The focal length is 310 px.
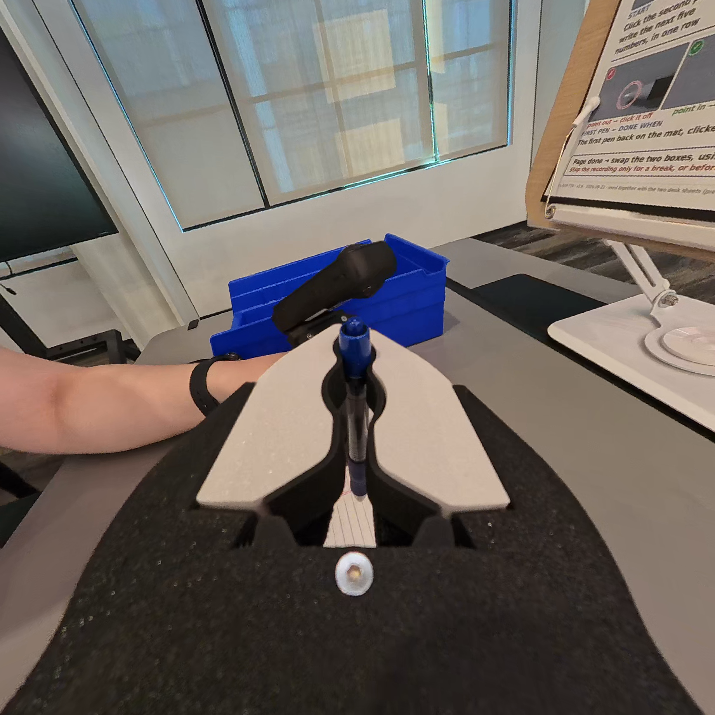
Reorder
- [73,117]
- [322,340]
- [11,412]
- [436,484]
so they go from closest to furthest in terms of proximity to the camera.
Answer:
[436,484]
[322,340]
[11,412]
[73,117]

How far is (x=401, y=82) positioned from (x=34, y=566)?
3.267 m

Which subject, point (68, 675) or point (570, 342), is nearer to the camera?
point (68, 675)

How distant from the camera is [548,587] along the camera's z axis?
51mm

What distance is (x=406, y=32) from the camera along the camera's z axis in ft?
7.647

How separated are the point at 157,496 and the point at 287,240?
113.41 inches

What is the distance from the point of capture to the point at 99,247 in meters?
2.167

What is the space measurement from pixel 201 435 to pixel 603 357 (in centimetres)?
37.1

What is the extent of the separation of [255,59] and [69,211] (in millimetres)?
1818

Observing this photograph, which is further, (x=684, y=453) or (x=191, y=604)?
(x=684, y=453)

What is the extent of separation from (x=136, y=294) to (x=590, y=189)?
284.4 centimetres

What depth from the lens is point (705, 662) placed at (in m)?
0.142

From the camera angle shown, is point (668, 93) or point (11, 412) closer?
point (668, 93)

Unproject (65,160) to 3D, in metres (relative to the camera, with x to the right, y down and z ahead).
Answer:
(-1.099, -0.740, 1.172)

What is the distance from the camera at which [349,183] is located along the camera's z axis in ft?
8.817

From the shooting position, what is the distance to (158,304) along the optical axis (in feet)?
8.047

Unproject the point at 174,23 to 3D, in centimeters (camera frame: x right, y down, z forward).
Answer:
(-117.7, -214.4, 200.3)

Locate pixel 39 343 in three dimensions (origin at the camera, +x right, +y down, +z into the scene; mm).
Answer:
(-1531, -64, 1500)

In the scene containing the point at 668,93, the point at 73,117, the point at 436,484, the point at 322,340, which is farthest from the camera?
the point at 73,117

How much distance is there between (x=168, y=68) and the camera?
2.088 metres

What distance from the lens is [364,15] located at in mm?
2223

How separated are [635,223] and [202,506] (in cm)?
30.3

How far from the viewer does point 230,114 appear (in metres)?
2.276
